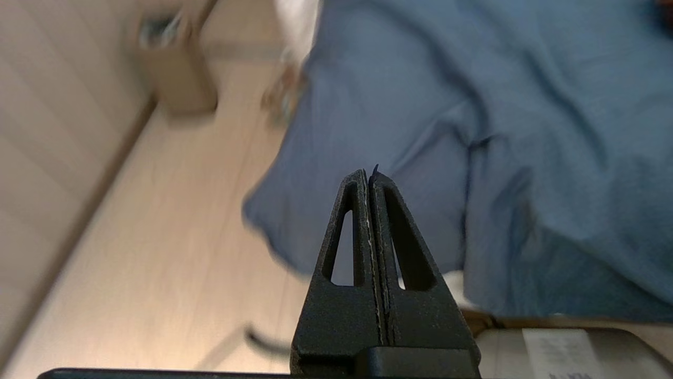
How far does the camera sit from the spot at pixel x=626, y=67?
365 millimeters.
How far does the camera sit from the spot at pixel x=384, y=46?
352 millimeters.
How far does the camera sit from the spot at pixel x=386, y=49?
349 millimeters.
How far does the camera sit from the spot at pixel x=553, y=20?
397 millimeters.
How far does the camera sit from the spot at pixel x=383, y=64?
338 millimeters.
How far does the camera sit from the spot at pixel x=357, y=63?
339 millimeters.
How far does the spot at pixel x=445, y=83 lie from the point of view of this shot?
330 millimeters.
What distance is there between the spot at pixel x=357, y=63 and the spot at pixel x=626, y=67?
295 millimeters.
